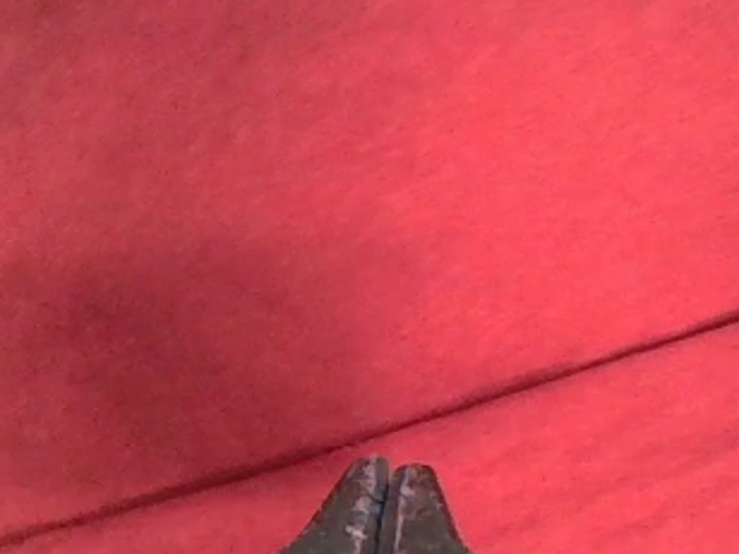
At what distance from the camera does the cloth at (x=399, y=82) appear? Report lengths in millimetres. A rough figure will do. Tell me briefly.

From where the picture was taken, the cloth at (x=399, y=82) is about 150 millimeters away.

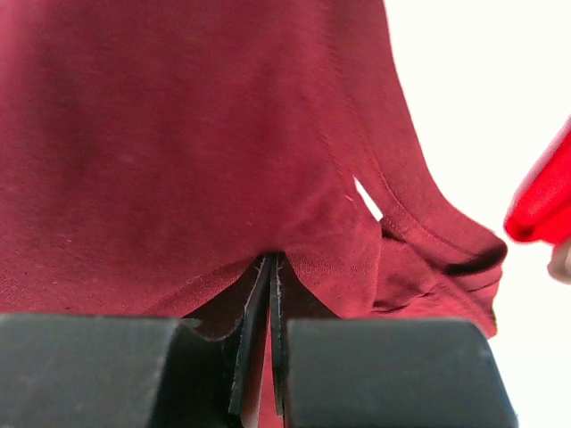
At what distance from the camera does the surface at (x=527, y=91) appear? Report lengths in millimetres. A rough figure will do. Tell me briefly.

From where the picture was taken, the surface at (x=527, y=91) is about 123 millimeters away.

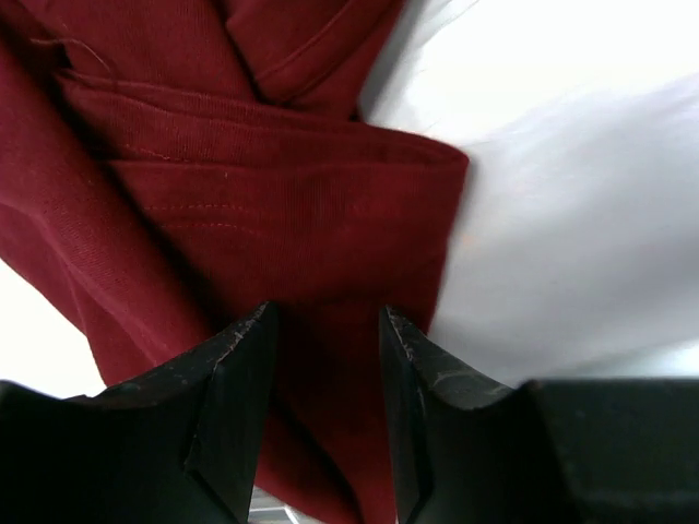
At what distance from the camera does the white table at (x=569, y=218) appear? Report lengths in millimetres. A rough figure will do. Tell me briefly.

From where the picture was taken, the white table at (x=569, y=218) is about 118 millimeters away.

